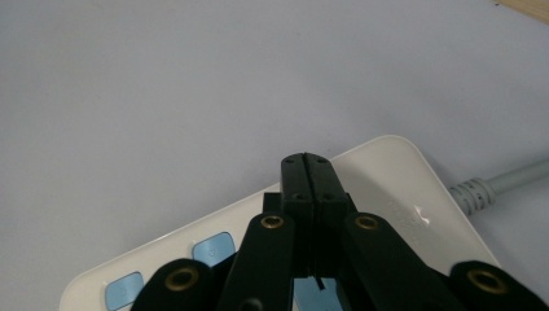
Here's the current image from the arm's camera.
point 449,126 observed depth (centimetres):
14
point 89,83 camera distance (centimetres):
22
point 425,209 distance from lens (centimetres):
10
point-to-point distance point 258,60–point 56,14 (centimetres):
23
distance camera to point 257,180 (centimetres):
15
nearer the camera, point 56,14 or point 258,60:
point 258,60
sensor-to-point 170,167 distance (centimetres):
17
